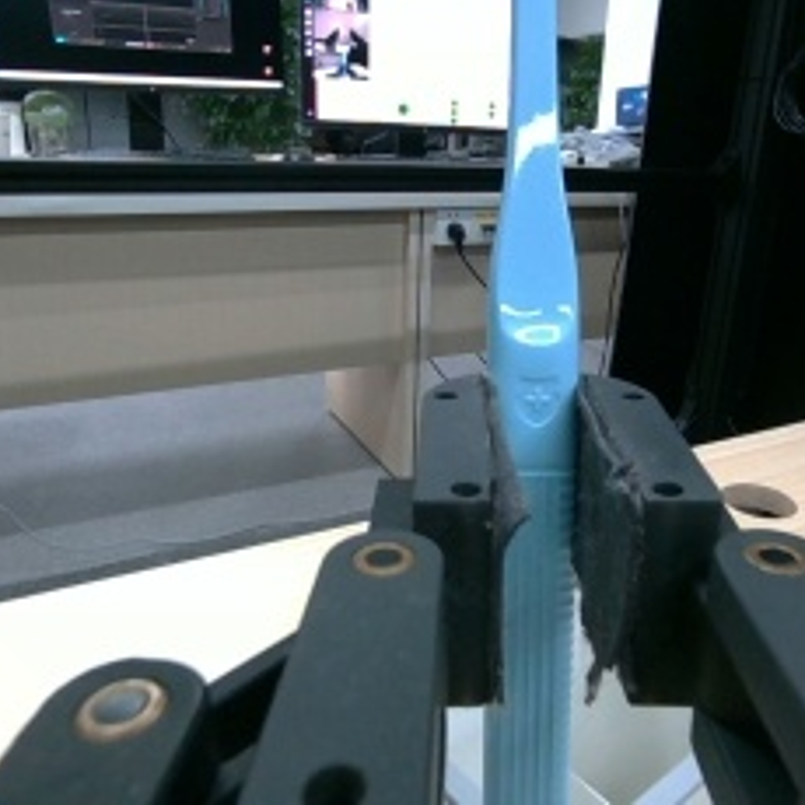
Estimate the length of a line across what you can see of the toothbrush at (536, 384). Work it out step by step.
True span ~ 1.0 cm
Edges: (493, 384), (574, 385)
Apparent span = sqrt((574 - 493)**2 + (385 - 384)**2) = 81 px
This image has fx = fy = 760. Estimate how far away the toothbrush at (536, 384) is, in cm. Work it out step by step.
Distance from the camera = focal length * true span / apparent span = 760 * 1.0 / 81 = 9.4 cm
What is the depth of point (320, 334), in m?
1.55
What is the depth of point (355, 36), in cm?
167.7
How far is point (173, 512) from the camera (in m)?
1.65
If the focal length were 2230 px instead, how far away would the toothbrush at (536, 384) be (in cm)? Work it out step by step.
Distance from the camera = focal length * true span / apparent span = 2230 * 1.0 / 81 = 27.5 cm
